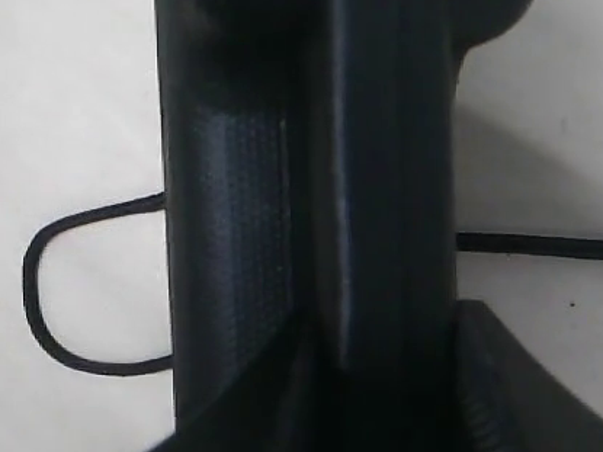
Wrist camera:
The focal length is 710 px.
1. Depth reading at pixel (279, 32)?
About 10.8cm from the camera.
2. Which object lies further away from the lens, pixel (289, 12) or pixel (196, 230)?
Pixel (196, 230) is the farther one.
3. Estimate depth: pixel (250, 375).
Somewhere near 9.2cm.
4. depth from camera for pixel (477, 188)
The camera is 26.9cm from pixel (477, 188).
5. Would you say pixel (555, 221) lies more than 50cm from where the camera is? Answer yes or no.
No
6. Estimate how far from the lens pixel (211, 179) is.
I'd say 12.4cm.
